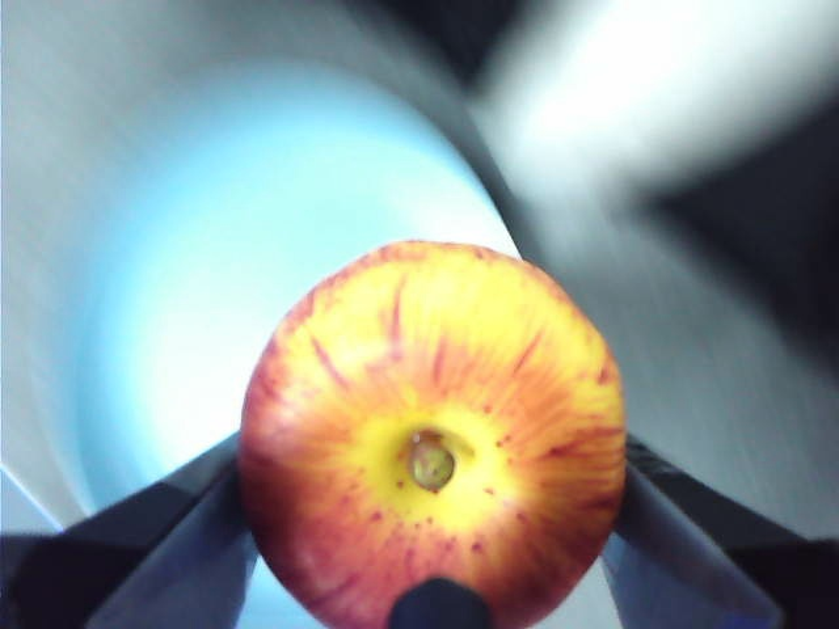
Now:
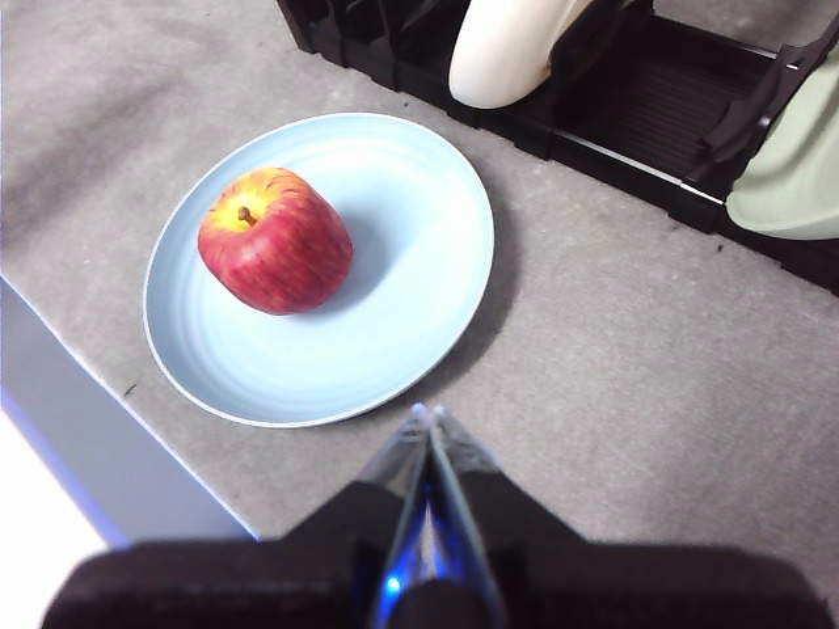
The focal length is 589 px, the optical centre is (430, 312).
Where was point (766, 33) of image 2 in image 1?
out of view
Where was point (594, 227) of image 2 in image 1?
[682, 321]
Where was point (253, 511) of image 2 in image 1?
out of view
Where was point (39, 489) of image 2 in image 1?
out of view
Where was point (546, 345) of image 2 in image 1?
hidden
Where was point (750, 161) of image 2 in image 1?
out of view
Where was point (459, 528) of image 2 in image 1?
on the gripper
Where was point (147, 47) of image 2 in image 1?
out of view
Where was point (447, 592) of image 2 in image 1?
on the gripper
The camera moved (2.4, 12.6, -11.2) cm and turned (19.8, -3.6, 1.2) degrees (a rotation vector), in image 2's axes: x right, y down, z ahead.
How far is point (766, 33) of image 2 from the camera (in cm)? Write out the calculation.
Same point in image 1: out of view, so can't triangulate
Depth ≈ 36.2 cm
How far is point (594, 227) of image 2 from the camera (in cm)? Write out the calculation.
Same point in image 1: (682, 321)
Lens distortion: small
Without the rotation = (682, 321) rotated by (-19.8, 3.6, -1.2) degrees = (749, 532)
Parallax in y = 532 - 227 = 305 px
Pixels from centre = 532 - 312 = 220 px
Depth = (focal length · move down - pixels from centre · move ahead) / parallax = (589 · 12.6 - 220 · (-11.2)) / 305 = (7421.4 - (-2464)) / 305 = 9885.4 / 305 = 32.4 cm
